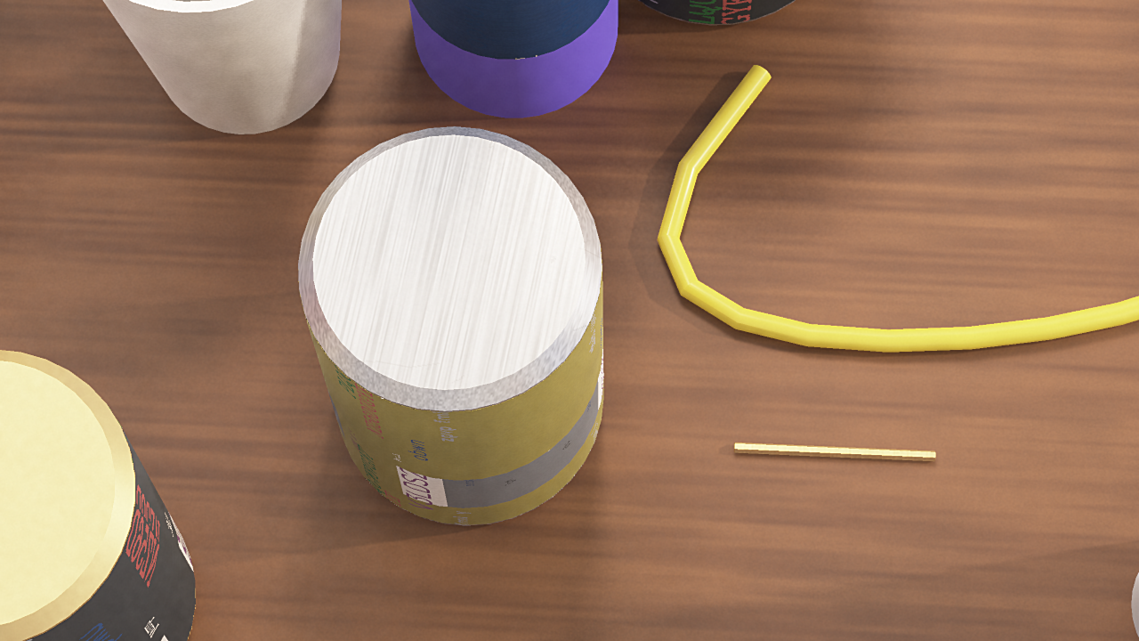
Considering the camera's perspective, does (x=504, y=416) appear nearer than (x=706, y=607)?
Yes

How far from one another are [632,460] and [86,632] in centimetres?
17.2

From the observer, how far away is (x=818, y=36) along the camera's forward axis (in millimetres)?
811

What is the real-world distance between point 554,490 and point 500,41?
12.3 cm

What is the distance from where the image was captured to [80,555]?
2.124ft

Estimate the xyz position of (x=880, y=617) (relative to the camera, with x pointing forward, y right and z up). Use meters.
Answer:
(0.752, 0.084, -0.080)

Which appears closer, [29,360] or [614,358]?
[29,360]

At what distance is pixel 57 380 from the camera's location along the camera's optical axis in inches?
26.06

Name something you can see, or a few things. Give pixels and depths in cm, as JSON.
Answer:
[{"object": "can", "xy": [458, 322], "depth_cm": 66.5}]

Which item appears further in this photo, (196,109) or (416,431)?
(196,109)

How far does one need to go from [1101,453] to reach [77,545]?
28.8 cm

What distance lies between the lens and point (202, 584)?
75.8 cm

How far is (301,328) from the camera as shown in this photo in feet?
2.567

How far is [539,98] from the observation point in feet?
2.600

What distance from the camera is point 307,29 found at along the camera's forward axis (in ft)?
2.447

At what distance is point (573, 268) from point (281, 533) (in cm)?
14.2

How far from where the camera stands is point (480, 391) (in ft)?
2.167

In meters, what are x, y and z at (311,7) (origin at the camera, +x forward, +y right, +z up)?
(0.735, -0.068, 0.083)
